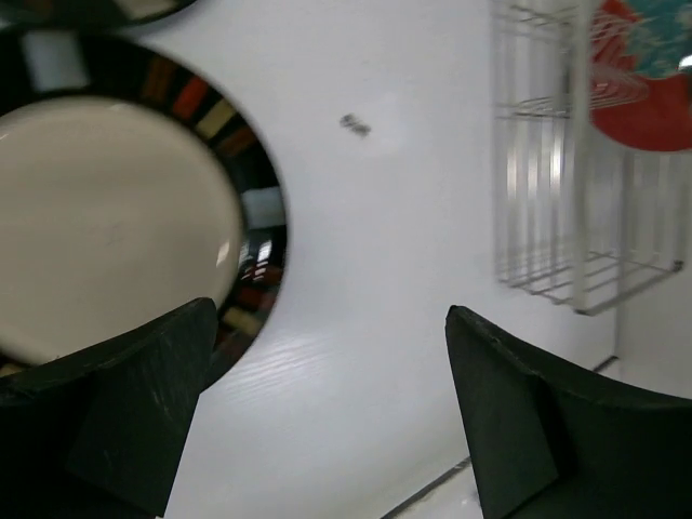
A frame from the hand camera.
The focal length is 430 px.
**Looking down from my wrist, is the dish rack at (582, 240) off to my left? True or false?**
False.

**How far forward is the dish rack at (582, 240), measured from the fingertips along where the gripper points? Roughly is fine.**
About 20 centimetres.

**Relative to the hand, does the plate at (143, 204) fall on the left or right?**
Left.

